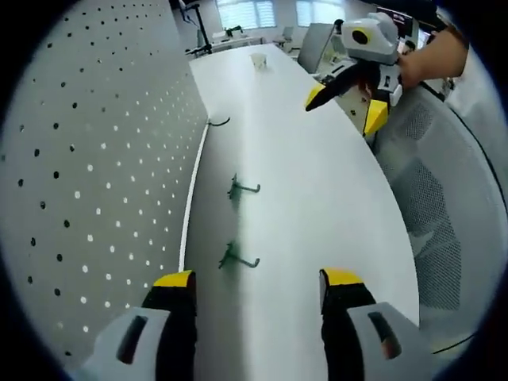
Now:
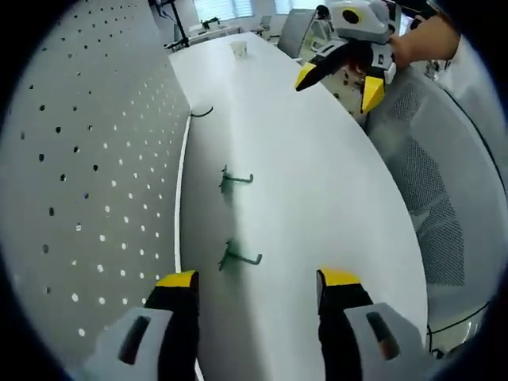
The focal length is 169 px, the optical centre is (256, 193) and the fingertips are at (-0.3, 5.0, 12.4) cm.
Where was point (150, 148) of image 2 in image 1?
[168, 151]
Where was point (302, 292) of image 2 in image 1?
[301, 295]
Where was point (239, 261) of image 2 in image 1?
[238, 263]
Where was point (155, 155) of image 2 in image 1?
[172, 159]
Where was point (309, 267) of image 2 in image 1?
[305, 273]
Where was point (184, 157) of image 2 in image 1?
[198, 164]
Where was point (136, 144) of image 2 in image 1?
[155, 148]
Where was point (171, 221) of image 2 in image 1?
[179, 230]
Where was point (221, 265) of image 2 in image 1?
[221, 264]
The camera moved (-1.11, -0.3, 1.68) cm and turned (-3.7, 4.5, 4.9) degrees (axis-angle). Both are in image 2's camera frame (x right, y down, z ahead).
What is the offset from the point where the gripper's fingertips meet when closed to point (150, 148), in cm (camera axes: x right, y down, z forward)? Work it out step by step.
Same point in image 1: (168, 151)
Lens distortion: too large to triangulate
Estimated depth ≈ 18.3 cm
Right of the camera ≈ -13.9 cm
Down from the camera ≈ -6.0 cm
Offset = (right, down, depth) − fingertips = (-13.9, -6.0, 18.3) − (-0.3, 5.0, 12.4) = (-13.6, -11.0, 5.9) cm
Would closing now pinch that exact spot? no
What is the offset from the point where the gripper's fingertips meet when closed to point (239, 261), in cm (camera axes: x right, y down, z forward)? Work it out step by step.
Same point in image 1: (238, 263)
Lens distortion: small
With the camera's turn undone = (238, 263) rotated by (3.7, -4.5, -4.9) degrees = (231, 253)
Disparity in x = 231 − 239 = -8 px, too small to triangulate
Estimated depth ≈ 19.4 cm
Right of the camera ≈ -2.0 cm
Down from the camera ≈ 8.3 cm
Offset = (right, down, depth) − fingertips = (-2.0, 8.3, 19.4) − (-0.3, 5.0, 12.4) = (-1.7, 3.3, 7.0) cm
Would closing now pinch that exact spot? no
